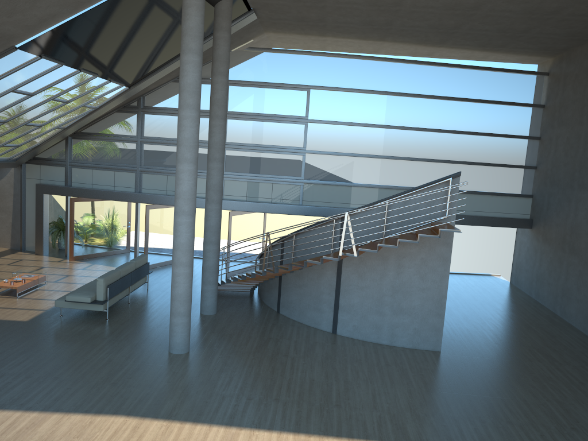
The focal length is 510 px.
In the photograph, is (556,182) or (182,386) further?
(556,182)

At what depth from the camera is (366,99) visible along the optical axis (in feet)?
49.0

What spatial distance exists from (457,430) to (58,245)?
14571 mm

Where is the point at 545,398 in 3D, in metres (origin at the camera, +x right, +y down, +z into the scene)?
(4.20, 2.98, 8.50)

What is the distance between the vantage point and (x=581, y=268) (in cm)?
1253

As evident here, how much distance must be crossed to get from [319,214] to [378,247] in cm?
605

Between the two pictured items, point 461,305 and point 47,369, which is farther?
point 461,305

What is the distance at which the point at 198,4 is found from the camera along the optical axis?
8.53m

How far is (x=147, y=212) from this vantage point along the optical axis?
15.1m

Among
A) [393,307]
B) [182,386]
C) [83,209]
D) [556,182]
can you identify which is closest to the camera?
[182,386]

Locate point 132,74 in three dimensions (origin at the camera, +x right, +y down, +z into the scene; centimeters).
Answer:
(-405, -367, 1280)

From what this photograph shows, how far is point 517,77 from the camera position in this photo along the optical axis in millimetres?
15349

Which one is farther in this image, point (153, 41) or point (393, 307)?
point (153, 41)

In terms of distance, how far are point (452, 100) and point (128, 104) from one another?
9.69 m

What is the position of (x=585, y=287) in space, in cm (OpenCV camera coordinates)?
(703, 162, 1226)

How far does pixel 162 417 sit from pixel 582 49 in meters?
13.4

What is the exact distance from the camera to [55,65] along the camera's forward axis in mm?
10215

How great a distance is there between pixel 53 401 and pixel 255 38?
10970 millimetres

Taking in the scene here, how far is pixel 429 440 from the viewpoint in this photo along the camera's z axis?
6.96 m

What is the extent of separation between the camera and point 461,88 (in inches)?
599

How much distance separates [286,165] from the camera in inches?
595

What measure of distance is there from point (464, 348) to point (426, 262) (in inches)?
81.9

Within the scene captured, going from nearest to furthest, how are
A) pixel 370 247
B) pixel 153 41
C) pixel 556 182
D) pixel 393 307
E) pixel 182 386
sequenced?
pixel 182 386
pixel 370 247
pixel 393 307
pixel 153 41
pixel 556 182
